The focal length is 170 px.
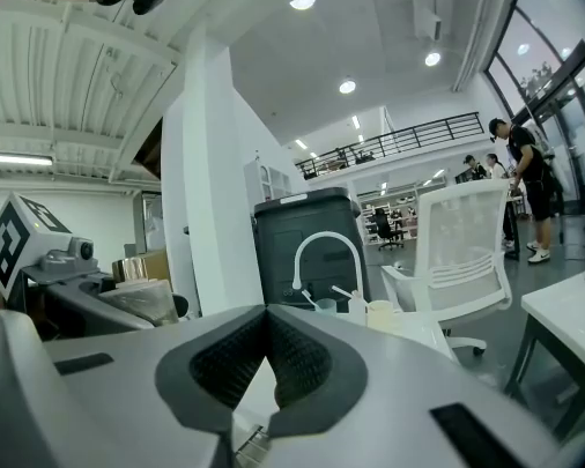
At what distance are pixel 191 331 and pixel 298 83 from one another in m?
5.41

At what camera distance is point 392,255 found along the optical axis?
4021 millimetres

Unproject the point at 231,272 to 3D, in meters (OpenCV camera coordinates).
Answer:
(-0.258, 0.167, 0.711)

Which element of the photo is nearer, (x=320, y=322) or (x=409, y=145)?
(x=320, y=322)

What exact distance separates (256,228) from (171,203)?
96.2 centimetres

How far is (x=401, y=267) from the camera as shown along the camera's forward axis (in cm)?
324.2

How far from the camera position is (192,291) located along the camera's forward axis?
1356 millimetres

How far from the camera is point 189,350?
0.05 metres

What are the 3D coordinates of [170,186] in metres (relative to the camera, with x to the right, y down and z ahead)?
(-1.116, -0.429, 1.329)

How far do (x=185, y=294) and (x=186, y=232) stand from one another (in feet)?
1.81

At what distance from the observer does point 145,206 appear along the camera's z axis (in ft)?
5.90

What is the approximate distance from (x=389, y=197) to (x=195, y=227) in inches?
234.56

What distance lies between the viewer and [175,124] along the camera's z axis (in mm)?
1355

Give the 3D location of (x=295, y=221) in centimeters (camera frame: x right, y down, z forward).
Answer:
(1.5, -6.3, 86.3)

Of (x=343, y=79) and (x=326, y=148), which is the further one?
(x=326, y=148)

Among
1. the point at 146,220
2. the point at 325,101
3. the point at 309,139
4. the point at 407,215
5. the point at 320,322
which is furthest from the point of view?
the point at 309,139

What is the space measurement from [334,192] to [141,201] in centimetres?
242.3

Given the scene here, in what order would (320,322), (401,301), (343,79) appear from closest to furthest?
(320,322), (401,301), (343,79)

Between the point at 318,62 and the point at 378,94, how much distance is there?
2.42m

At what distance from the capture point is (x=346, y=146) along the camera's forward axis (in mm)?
5695

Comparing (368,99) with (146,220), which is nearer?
(146,220)

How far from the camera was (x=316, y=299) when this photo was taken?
83.9 cm

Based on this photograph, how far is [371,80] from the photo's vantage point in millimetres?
3892
